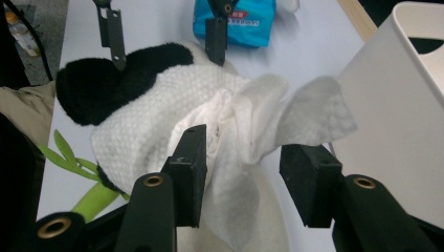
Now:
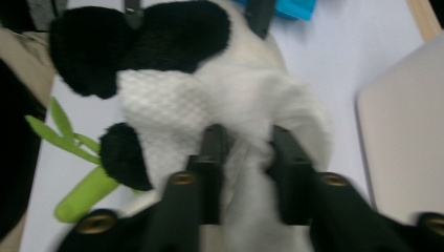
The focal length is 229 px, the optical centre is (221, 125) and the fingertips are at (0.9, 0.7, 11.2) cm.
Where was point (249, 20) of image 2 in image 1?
[208, 53]
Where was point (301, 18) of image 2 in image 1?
[260, 45]
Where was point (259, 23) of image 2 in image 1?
[215, 55]
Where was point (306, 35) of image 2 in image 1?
[268, 58]
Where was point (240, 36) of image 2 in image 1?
[201, 66]
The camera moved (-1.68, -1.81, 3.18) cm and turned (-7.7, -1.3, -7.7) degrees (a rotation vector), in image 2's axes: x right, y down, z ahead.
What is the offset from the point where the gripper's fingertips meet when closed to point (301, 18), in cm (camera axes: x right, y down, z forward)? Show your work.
In image 1: (260, 45)
Lens distortion: small
Without the rotation = (260, 45) rotated by (7.7, 1.3, 7.7) degrees = (281, 15)
Parallax in x = 281 - 301 = -20 px
Pixels from centre = 281 - 221 = 60 px
Depth = (focal length * move right - pixels from centre * move ahead) / parallax = (229 * (-1.68) - 60 * 3.18) / (-20) = (-384.72 - 190.8) / (-20) = -575.52 / (-20) = 28.8 cm
Right of the camera = (x - centre x) * depth / focal length = (301 - 221) * 28.8 / 229 = 10.1 cm
Down from the camera = (y - centre y) * depth / focal length = (18 - 125) * 28.8 / 229 = -13.5 cm
Offset = (right, down, depth) - fingertips = (10.1, -13.5, 28.8) - (0.9, 0.7, 11.2) = (9.2, -14.2, 17.6) cm
Would the fingertips close on that exact spot? no
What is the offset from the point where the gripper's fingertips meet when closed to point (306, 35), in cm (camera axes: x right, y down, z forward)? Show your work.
In image 1: (268, 58)
Lens distortion: small
Without the rotation = (268, 58) rotated by (7.7, 1.3, 7.7) degrees = (287, 30)
Parallax in x = 287 - 306 = -19 px
Pixels from centre = 287 - 221 = 66 px
Depth = (focal length * move right - pixels from centre * move ahead) / parallax = (229 * (-1.68) - 66 * 3.18) / (-19) = (-384.72 - 209.88) / (-19) = -594.6 / (-19) = 31.3 cm
Right of the camera: about 11.7 cm
Down from the camera: about -12.5 cm
Offset = (right, down, depth) - fingertips = (11.7, -12.5, 31.3) - (0.9, 0.7, 11.2) = (10.8, -13.2, 20.1) cm
Would the fingertips close on that exact spot? no
